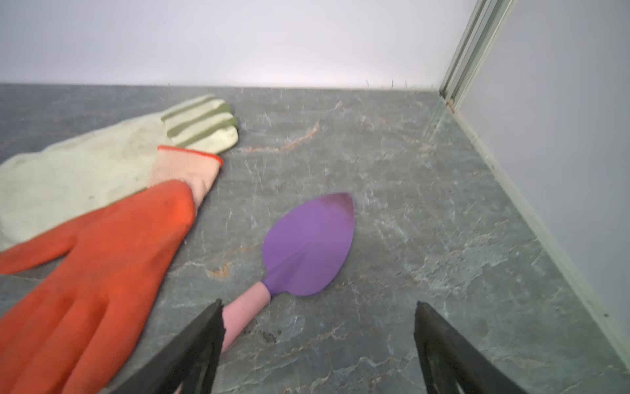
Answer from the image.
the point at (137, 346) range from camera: 157 mm
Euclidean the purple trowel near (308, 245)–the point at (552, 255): 235 mm
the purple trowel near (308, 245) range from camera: 198 mm
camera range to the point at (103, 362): 139 mm
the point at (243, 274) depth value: 190 mm
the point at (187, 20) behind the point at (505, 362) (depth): 190 mm
